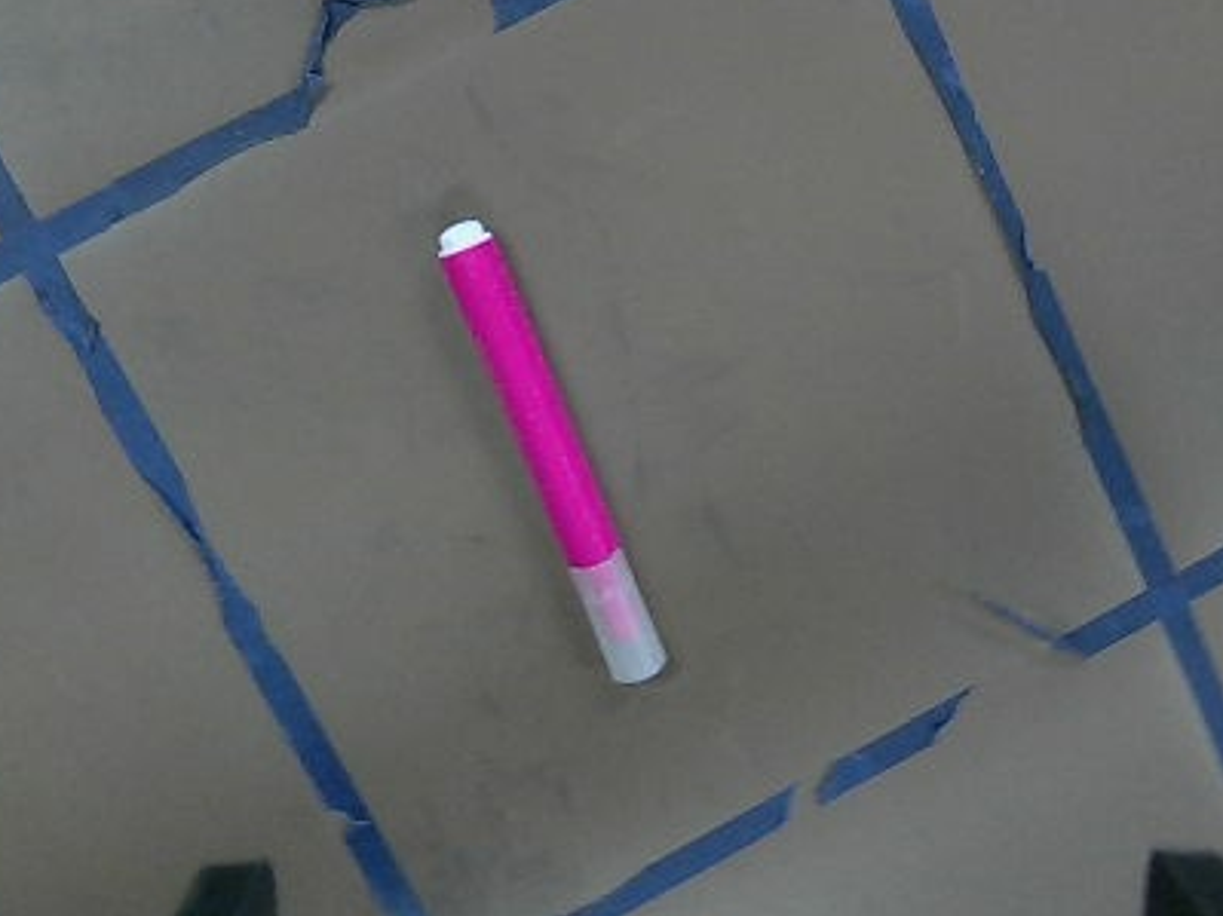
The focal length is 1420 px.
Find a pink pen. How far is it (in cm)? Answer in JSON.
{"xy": [479, 274], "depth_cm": 37.2}
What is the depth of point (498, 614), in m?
0.395
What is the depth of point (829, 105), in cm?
39.2
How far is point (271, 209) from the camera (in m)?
0.375
